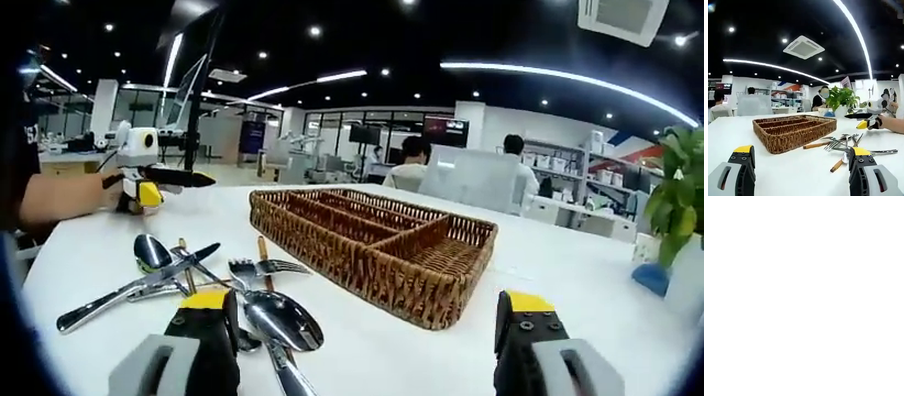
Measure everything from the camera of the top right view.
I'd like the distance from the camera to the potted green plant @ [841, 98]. Around 0.75 m
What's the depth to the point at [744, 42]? Around 1.67 m
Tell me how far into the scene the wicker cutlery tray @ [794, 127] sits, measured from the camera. Around 0.32 m
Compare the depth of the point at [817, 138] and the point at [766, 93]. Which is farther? The point at [766, 93]
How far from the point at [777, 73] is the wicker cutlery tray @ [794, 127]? Around 4.42 m
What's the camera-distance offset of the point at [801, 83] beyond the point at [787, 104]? Around 1.49 m
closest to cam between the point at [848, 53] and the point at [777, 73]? The point at [848, 53]
